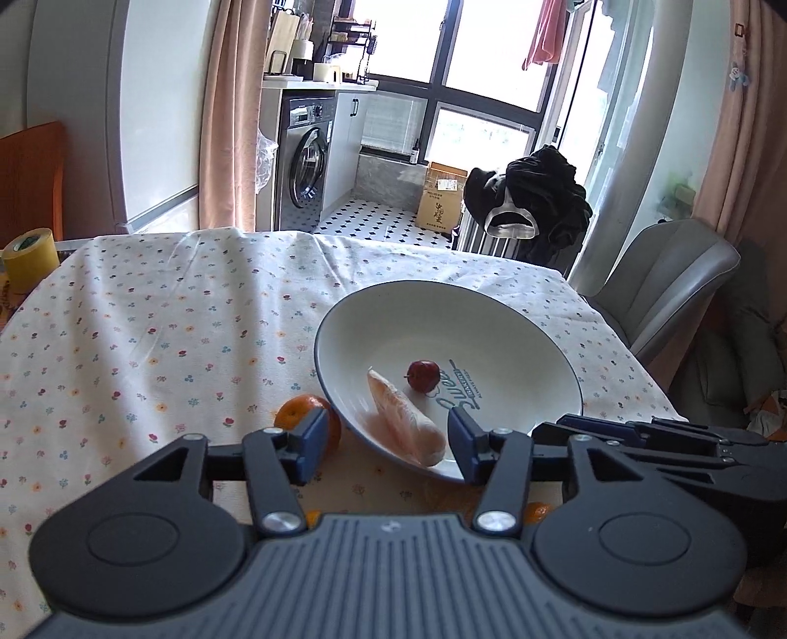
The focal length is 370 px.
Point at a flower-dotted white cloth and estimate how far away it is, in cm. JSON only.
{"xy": [148, 340], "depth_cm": 26.3}
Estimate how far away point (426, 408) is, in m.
0.26
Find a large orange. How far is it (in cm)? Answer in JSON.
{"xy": [288, 411], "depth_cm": 20.6}
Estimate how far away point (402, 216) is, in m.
2.61
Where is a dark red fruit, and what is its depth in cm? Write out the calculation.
Location: (422, 376)
Endpoints: (407, 370), (439, 381)
Size in the image = sqrt((439 - 407)**2 + (381 - 370)**2) = 34 px
Actual size ~ 2.5 cm
Distance from the camera = focal length * actual size / size in the image = 370 * 2.5 / 34 = 27.2 cm
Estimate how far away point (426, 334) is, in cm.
32.3
